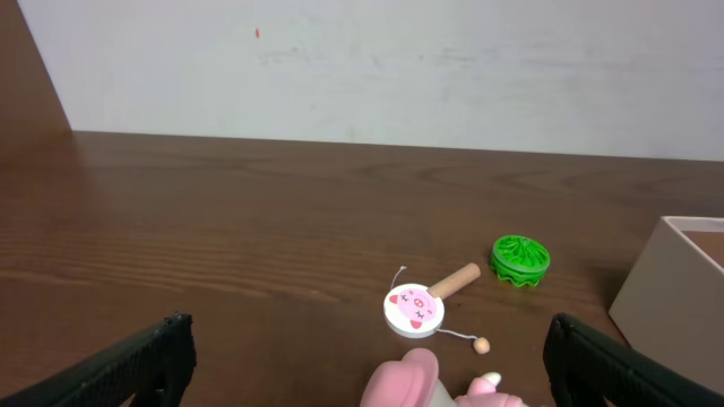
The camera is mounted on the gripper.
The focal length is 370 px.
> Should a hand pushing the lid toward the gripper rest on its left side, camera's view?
no
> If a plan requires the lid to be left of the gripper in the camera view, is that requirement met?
no
